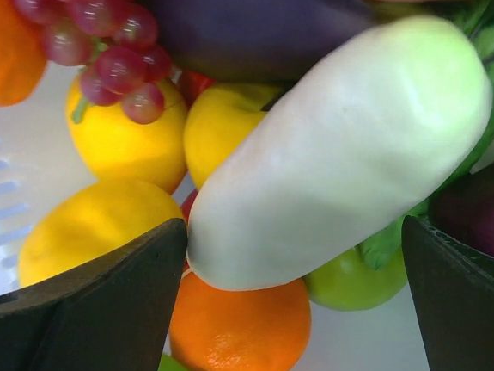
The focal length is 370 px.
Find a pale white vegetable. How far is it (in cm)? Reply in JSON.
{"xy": [366, 136], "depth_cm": 10.4}
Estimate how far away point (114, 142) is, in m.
0.19
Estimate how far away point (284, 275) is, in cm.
13.8
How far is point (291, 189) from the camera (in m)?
0.12
